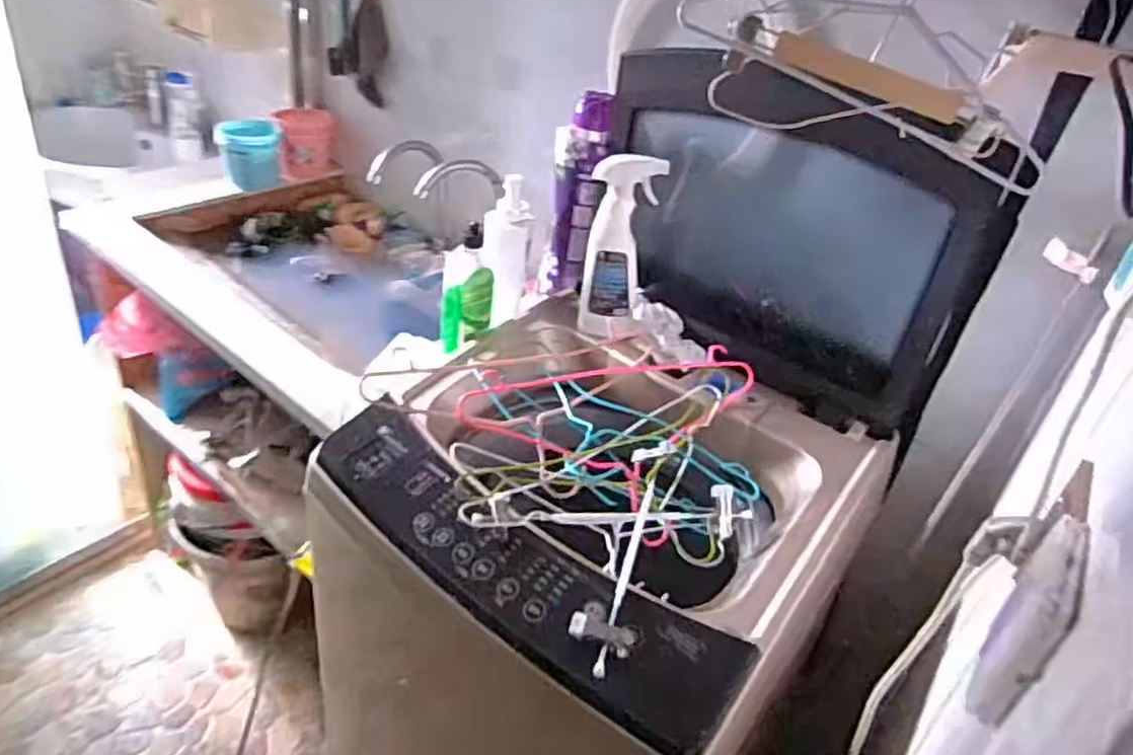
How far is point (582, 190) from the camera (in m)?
1.105
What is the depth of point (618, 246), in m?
0.947
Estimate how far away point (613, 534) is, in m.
0.720
